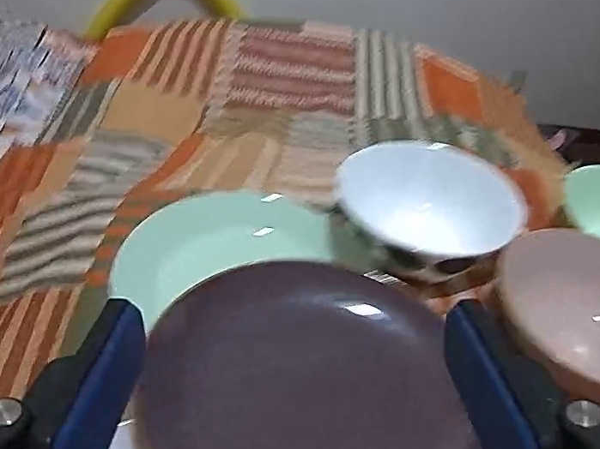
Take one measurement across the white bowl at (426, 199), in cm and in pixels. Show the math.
Actual span ≈ 14.5 cm
Opposite edges: (339, 166), (517, 232)
Span in the image = sqrt((517 - 339)^2 + (232 - 166)^2) = 190 px
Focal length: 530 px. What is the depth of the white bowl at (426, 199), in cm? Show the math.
Depth = focal length * actual span / span in the image = 530 * 14.5 / 190 = 40.4 cm
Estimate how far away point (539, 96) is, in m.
1.956
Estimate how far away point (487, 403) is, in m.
0.088
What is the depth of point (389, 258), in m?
0.356
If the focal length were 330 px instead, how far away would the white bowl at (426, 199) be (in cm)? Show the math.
Depth = focal length * actual span / span in the image = 330 * 14.5 / 190 = 25.2 cm
